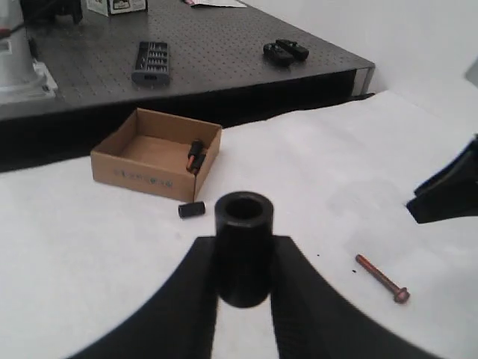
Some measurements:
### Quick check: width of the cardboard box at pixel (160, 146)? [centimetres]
About 15.3 centimetres.

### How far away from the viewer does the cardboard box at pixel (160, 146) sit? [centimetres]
It's about 59.5 centimetres away.

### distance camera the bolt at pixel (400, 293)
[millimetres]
Roughly 399 millimetres from the viewpoint.

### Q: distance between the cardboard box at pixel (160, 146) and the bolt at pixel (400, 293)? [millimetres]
Somewhere around 396 millimetres.

